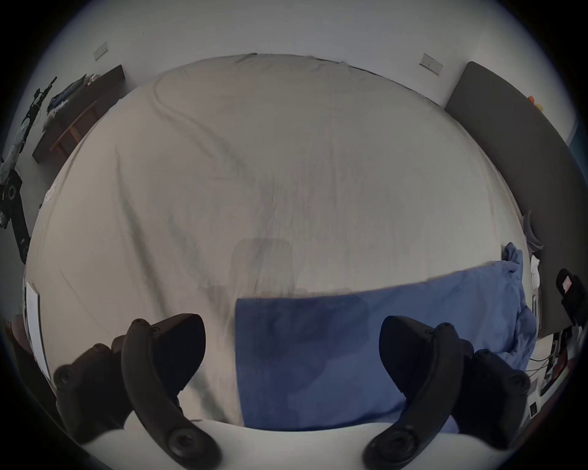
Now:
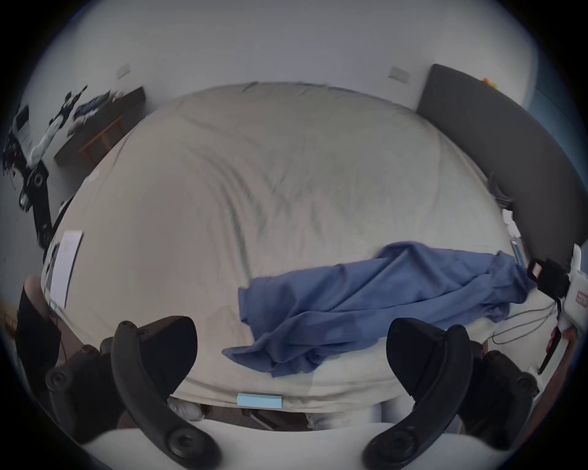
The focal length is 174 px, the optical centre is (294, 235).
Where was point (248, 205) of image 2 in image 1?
[219, 363]
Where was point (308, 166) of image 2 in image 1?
[345, 240]
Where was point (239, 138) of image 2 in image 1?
[207, 146]
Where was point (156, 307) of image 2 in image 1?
out of view
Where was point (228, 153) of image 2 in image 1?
[181, 189]
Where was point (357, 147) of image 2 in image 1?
[417, 179]
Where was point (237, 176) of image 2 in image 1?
[191, 267]
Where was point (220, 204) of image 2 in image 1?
hidden
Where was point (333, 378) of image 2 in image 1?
out of view
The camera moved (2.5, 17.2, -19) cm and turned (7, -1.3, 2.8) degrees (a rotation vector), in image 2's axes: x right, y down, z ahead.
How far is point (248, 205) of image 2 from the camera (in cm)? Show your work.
Same point in image 1: (219, 363)
Lens distortion: too large to triangulate
Depth ≈ 28.7 cm
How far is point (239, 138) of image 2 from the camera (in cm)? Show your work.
Same point in image 1: (207, 146)
Lens distortion: too large to triangulate
Depth ≈ 41.8 cm
